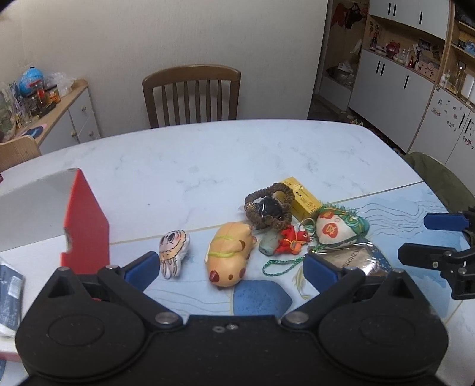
The real-world width of the pig toy near (230, 257) is close to 5 cm.
The length of the pig toy near (230, 257) is about 8 cm.
Checking the table near (208, 154) against the pig toy near (230, 257), the one with less depth is the pig toy.
